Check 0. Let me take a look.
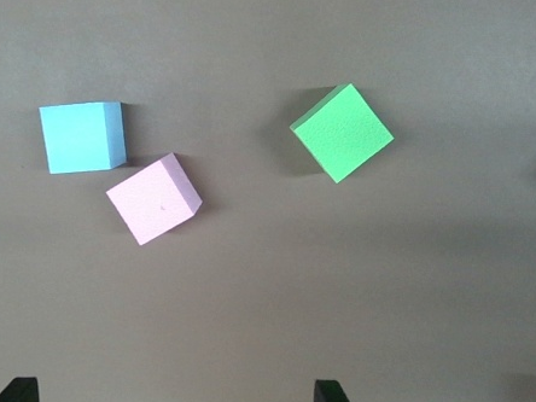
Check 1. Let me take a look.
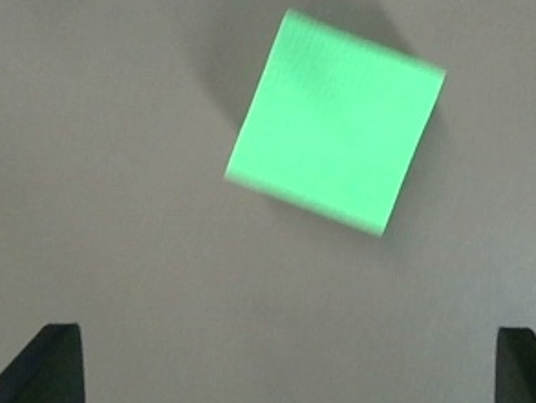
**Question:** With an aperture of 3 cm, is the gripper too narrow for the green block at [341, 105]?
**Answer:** Yes

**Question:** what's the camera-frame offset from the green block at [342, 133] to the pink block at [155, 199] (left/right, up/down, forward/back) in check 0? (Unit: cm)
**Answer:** left 16.3 / down 5.5 / forward 3.2

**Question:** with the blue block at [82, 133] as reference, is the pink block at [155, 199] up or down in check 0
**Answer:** down

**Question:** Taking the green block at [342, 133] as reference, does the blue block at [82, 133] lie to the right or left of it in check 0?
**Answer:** left

